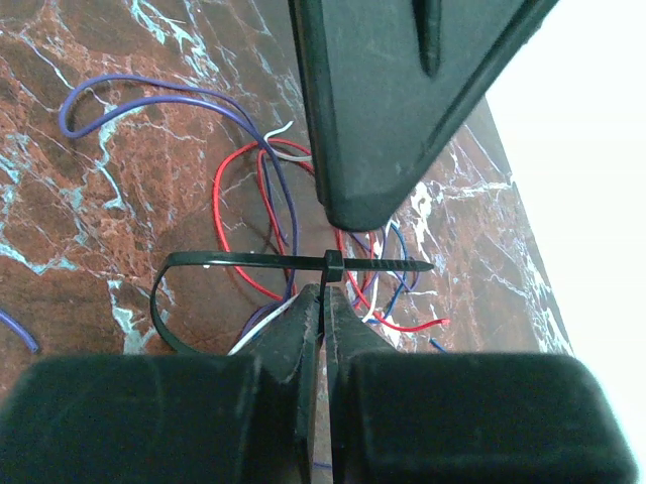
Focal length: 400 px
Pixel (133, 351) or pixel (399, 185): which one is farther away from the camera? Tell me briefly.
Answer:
I think pixel (133, 351).
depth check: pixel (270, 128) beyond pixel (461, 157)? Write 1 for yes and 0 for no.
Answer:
0
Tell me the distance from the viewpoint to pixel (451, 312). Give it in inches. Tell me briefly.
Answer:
Approximately 11.6 inches.
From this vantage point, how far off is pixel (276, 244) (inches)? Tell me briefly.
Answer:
It's 7.5 inches away.
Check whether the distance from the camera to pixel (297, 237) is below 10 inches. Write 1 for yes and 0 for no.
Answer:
1
